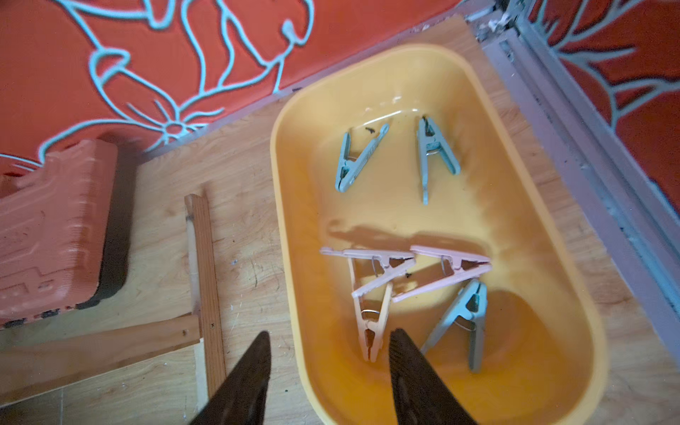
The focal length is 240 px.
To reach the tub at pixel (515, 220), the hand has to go right.
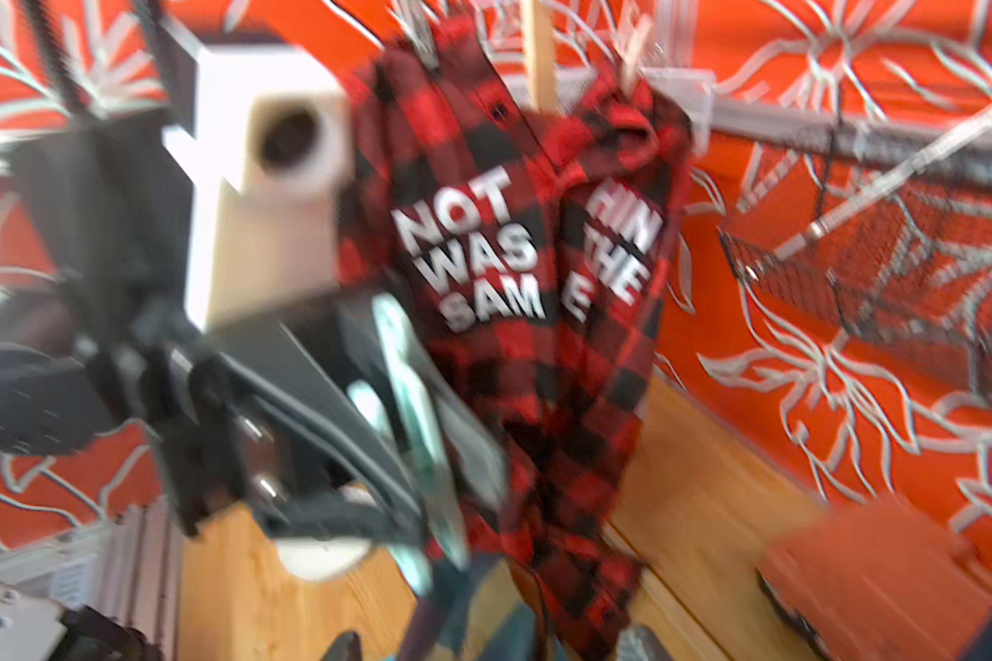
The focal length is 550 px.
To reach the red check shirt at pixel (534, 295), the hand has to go right.
